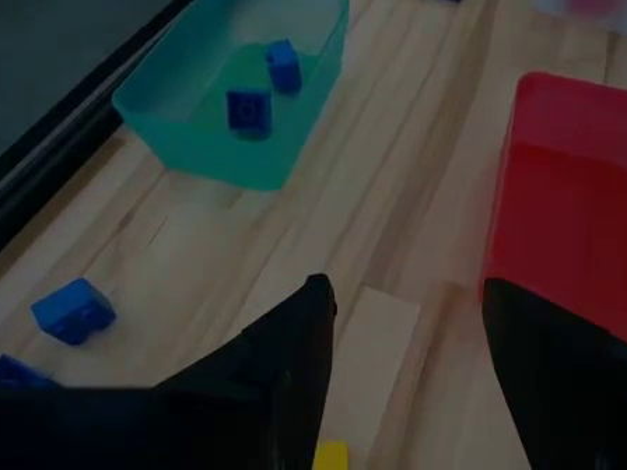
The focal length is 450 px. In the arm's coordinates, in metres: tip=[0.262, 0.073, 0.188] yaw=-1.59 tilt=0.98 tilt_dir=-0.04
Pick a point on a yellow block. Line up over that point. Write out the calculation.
Yellow block: pixel (335, 449)
Going straight down, the gripper lands at: (379, 446)
Gap right in the picture ≈ -0.025 m
Gap up in the picture ≈ -0.003 m
Picture right, in the arm's axes = (cos(yaw), sin(yaw)) = (cos(-1.59), sin(-1.59)) = (-0.019, -1.000)
Picture up, in the arm's axes = (-sin(yaw), cos(yaw)) = (1.000, -0.019)
Move = gap right × picture right + gap up × picture up = -0.025 × (-0.019, -1.000) + (-0.003) × (1.000, -0.019) = (-0.003, 0.025) m
Target = tip + move = (0.262, 0.073) + (-0.003, 0.025) = (0.259, 0.098) m
Length of the move = √((-0.003)² + 0.025²) = 0.025 m
Lined up before the move (within 0.02 m)? 0.025 ≥ 0.02, so no
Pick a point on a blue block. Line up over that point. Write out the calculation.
Blue block: pixel (73, 314)
Going straight down, the gripper lands at: (379, 446)
Gap right in the picture ≈ -0.185 m
Gap up in the picture ≈ 0.064 m
Picture right, in the arm's axes = (cos(yaw), sin(yaw)) = (cos(-1.59), sin(-1.59)) = (-0.019, -1.000)
Picture up, in the arm's axes = (-sin(yaw), cos(yaw)) = (1.000, -0.019)
Move = gap right × picture right + gap up × picture up = -0.185 × (-0.019, -1.000) + 0.064 × (1.000, -0.019) = (0.068, 0.184) m
Target = tip + move = (0.262, 0.073) + (0.068, 0.184) = (0.330, 0.257) m
Length of the move = √(0.068² + 0.184²) = 0.196 m
Lined up before the move (within 0.02 m)? 0.196 ≥ 0.02, so no
